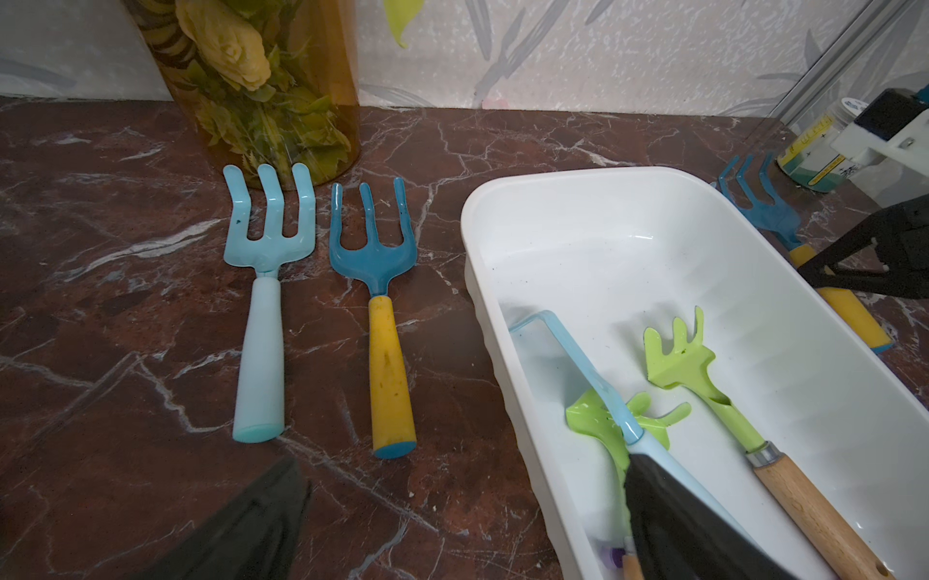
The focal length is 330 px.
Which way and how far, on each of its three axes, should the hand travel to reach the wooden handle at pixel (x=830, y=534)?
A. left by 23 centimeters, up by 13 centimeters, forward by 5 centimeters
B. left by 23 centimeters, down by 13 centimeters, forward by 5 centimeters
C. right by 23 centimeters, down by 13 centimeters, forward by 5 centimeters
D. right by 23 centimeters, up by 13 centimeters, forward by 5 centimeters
C
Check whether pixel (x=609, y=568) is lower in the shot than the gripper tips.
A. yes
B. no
A
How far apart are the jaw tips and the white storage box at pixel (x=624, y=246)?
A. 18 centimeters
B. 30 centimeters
B
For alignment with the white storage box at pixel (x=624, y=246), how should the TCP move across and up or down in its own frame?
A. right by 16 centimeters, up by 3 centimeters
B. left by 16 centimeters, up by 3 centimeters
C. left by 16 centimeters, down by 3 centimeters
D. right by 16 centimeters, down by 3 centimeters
D
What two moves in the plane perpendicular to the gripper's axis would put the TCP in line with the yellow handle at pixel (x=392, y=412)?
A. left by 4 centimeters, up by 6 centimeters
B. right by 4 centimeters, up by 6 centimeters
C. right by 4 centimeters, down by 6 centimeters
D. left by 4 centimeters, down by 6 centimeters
D
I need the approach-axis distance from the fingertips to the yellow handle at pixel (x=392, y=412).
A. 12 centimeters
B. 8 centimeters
B
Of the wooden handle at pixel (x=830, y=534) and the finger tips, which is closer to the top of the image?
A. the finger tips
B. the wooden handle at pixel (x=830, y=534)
A
